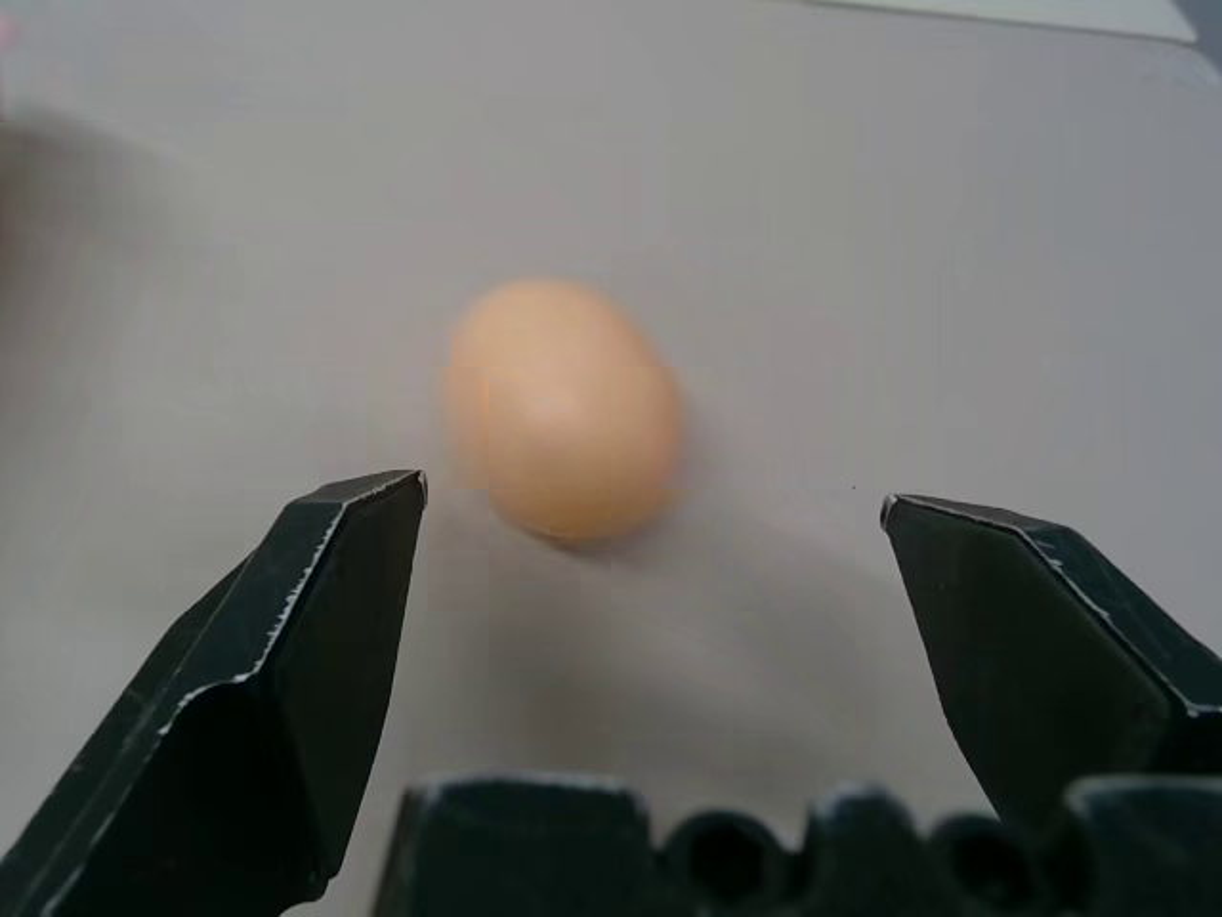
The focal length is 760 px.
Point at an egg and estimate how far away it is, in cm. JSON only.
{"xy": [562, 396], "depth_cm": 12.3}
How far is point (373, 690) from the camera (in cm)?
7.7
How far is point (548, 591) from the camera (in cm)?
13.0
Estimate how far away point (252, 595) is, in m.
0.063
